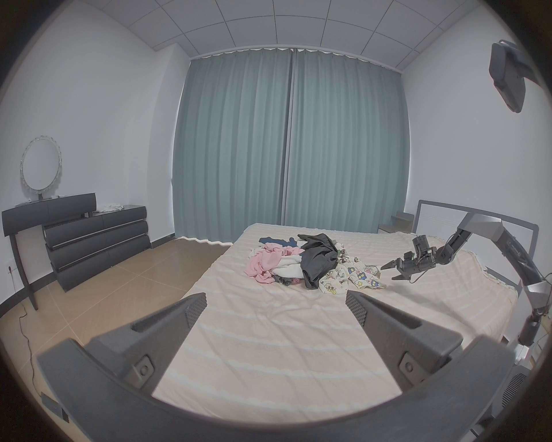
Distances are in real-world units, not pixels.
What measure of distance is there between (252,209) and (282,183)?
493 millimetres

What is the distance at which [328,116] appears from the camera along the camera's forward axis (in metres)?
1.546

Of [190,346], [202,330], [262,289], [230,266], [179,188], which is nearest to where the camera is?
[190,346]

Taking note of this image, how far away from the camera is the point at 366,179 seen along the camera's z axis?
1.673m

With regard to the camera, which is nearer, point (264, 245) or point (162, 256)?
point (264, 245)

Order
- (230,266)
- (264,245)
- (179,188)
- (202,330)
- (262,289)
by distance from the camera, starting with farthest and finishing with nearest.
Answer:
(179,188) > (264,245) > (230,266) > (262,289) > (202,330)

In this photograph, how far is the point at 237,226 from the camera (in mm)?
1931

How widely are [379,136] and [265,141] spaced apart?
1.498 meters

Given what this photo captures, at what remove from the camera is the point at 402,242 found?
1.117m

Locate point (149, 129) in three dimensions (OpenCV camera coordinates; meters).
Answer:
(-1.510, -1.097, 1.268)

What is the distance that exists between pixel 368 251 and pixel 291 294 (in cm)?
75.7

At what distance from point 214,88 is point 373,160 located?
2.342 m

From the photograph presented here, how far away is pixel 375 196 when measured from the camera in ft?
5.600

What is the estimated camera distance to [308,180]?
1.732 m

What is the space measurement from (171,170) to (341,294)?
7.781ft

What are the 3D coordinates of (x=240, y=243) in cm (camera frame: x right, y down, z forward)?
(-23.5, 15.0, 99.3)

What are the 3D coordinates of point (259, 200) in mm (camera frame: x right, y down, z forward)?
(-199, -249, 1824)

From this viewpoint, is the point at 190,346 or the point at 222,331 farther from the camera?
the point at 222,331

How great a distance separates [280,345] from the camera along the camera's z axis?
0.982 ft

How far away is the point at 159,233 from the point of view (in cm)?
171.0

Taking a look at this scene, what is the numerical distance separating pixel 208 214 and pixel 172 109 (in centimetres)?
161.4

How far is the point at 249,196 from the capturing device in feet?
5.990
